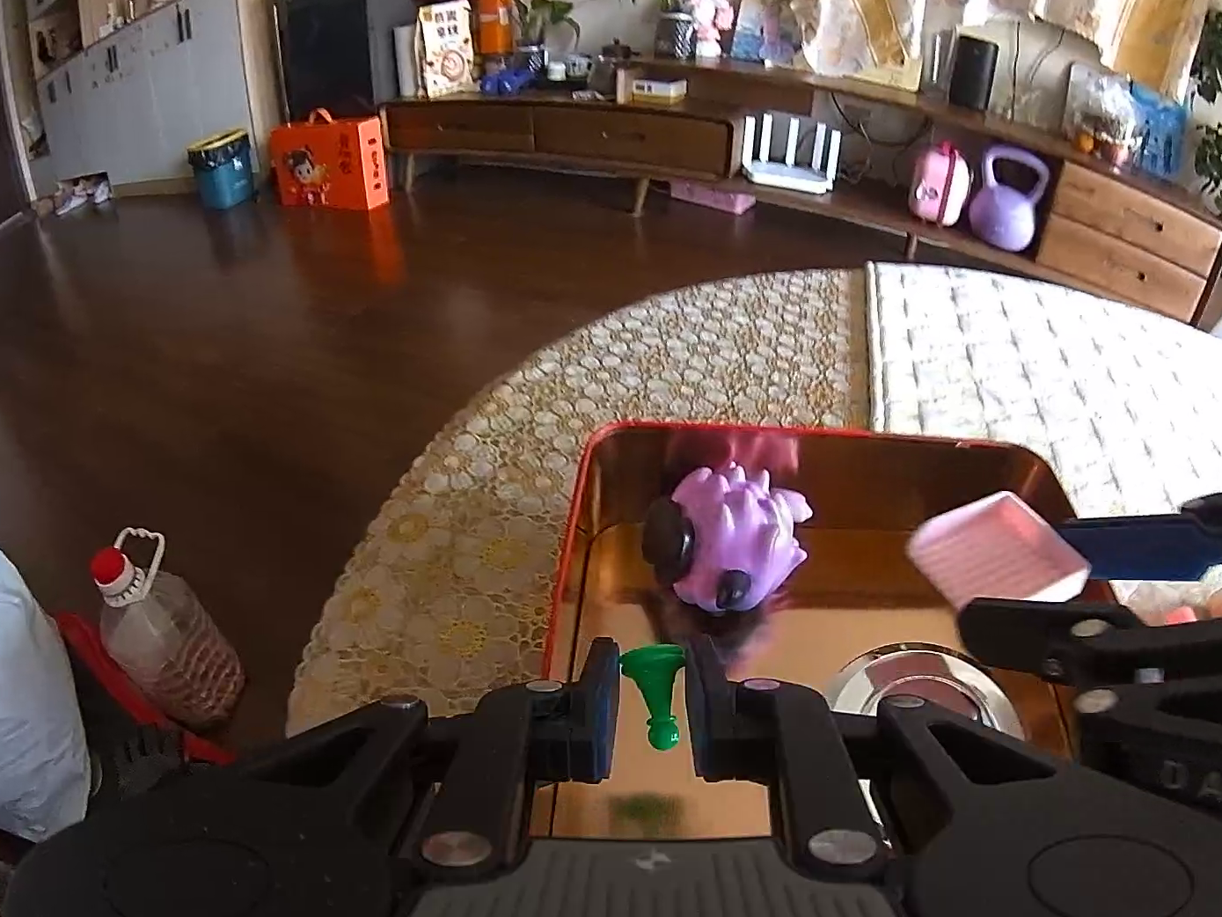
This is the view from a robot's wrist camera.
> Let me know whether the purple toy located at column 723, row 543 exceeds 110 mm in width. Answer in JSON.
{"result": false}
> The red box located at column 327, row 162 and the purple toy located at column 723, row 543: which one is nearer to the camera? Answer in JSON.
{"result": "purple toy"}
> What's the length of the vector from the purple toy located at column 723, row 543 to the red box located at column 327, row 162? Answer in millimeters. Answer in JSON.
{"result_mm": 2191}
